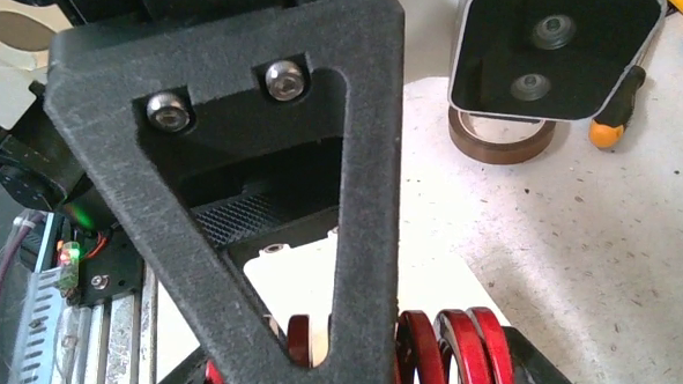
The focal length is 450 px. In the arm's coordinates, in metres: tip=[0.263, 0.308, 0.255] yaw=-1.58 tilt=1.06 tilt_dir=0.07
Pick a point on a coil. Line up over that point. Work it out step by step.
Coil: at (469, 338)
Where the gripper would land: (353, 355)
Error right in the picture ≈ 0.023 m
Error up in the picture ≈ -0.002 m
Picture right, in the arm's axes = (cos(yaw), sin(yaw)) = (cos(-1.58), sin(-1.58)) = (-0.009, -1.000)
Picture up, in the arm's axes = (-sin(yaw), cos(yaw)) = (1.000, -0.009)
Move = error right · picture right + error up · picture up = 0.023 · (-0.009, -1.000) + (-0.002) · (1.000, -0.009) = (-0.002, -0.023) m
Goal = tip + move = (0.263, 0.308) + (-0.002, -0.023) = (0.261, 0.285) m
Length of the move = √((-0.002)² + (-0.023)²) = 0.023 m
Lined up before the move (within 0.02 m)? 0.023 ≥ 0.02, so no
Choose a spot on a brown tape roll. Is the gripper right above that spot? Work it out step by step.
Brown tape roll: at (482, 139)
Where the gripper would land: (353, 355)
Error right in the picture ≈ 0.086 m
Error up in the picture ≈ 0.260 m
Picture right, in the arm's axes = (cos(yaw), sin(yaw)) = (cos(-1.58), sin(-1.58)) = (-0.009, -1.000)
Picture up, in the arm's axes = (-sin(yaw), cos(yaw)) = (1.000, -0.009)
Move = error right · picture right + error up · picture up = 0.086 · (-0.009, -1.000) + 0.260 · (1.000, -0.009) = (0.259, -0.088) m
Goal = tip + move = (0.263, 0.308) + (0.259, -0.088) = (0.522, 0.220) m
Length of the move = √(0.259² + (-0.088)²) = 0.274 m
Lined up (within 0.02 m)? 0.274 ≥ 0.02, so no
